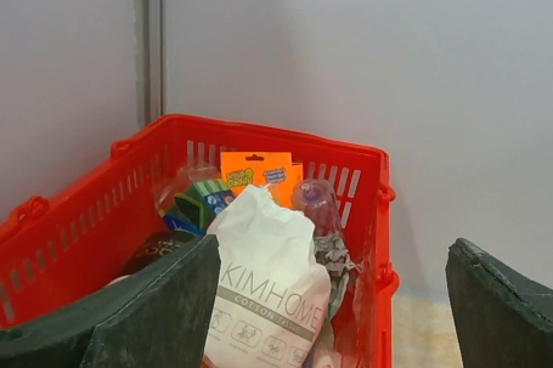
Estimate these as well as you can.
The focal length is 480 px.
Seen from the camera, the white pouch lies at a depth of 397 millimetres.
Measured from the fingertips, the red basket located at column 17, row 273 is 346 millimetres away.
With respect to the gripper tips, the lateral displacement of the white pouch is 49 millimetres left.
